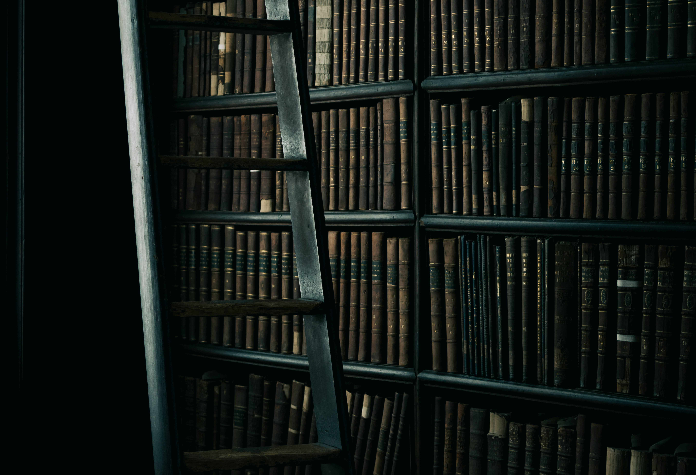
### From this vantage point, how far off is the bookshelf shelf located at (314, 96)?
I'd say 234.5 centimetres.

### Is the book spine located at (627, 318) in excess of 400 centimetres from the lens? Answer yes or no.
no

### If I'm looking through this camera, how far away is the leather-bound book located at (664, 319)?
About 199.9 centimetres from the camera.

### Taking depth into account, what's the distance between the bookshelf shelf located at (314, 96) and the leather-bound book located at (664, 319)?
93.8 centimetres or so.

